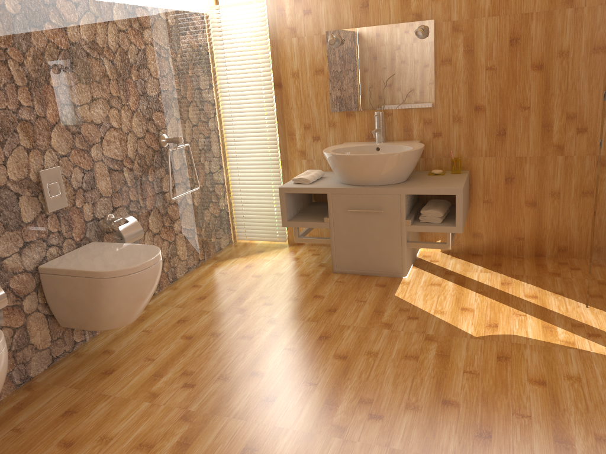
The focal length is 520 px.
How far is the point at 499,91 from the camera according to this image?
319 cm

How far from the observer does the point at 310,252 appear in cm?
383

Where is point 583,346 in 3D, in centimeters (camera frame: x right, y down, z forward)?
(126, 54, 235)

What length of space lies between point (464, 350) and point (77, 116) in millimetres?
2183

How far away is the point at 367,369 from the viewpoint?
2.31m

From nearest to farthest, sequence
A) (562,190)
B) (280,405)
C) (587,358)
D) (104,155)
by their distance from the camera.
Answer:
(280,405)
(587,358)
(104,155)
(562,190)

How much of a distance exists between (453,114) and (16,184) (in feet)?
8.18

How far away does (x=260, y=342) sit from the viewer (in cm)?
261

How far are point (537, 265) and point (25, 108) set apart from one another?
2956mm

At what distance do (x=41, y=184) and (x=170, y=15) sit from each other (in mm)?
1480

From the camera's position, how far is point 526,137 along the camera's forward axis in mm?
3215

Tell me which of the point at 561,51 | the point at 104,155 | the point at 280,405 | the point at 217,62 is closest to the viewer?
the point at 280,405

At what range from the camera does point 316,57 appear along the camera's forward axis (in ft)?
11.6

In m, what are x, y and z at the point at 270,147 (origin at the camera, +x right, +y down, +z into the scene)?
(-0.24, -0.58, 3.85)

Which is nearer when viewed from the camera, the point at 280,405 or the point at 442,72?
the point at 280,405

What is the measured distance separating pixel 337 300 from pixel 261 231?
127cm

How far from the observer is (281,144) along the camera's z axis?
3.81 meters

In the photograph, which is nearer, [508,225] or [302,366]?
[302,366]

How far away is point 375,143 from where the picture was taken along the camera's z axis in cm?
345

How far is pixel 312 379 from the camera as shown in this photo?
2.27 m

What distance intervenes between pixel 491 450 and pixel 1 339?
5.53 ft

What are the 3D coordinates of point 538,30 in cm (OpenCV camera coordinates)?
(136, -113, 303)
